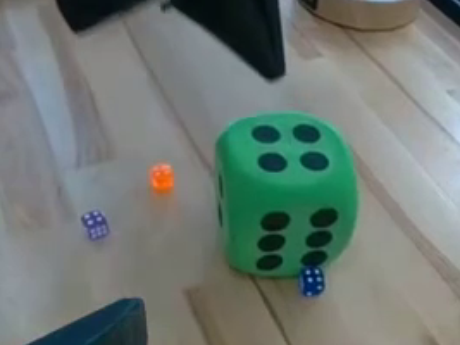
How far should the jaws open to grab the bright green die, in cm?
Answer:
Roughly 7.9 cm.
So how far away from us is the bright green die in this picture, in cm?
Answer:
Roughly 31.5 cm.
